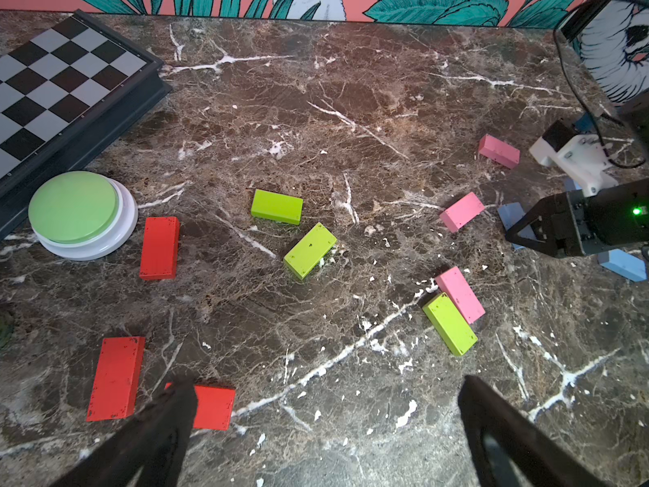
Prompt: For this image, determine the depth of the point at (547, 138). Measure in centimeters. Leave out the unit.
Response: 31.4

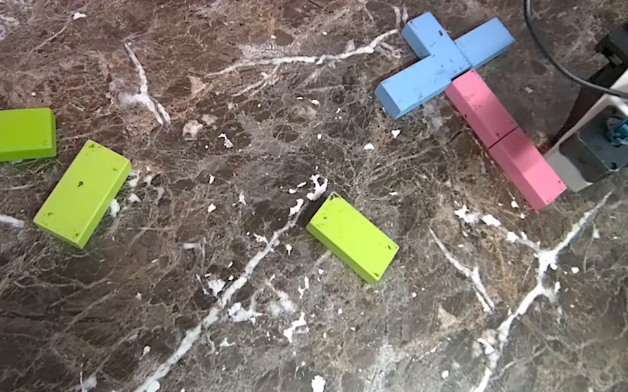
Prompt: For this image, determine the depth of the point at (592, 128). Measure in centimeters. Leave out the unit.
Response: 28.7

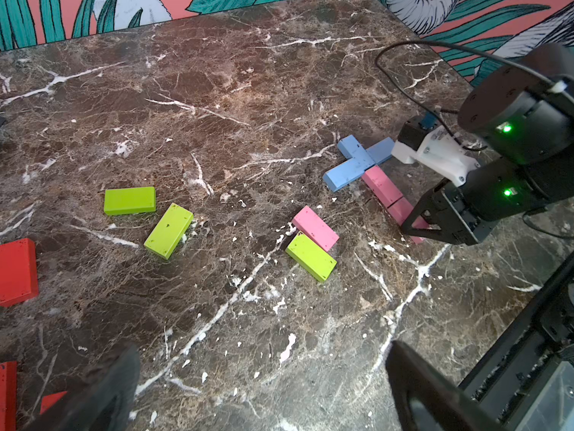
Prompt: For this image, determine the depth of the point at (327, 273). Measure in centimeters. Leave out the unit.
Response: 32.7

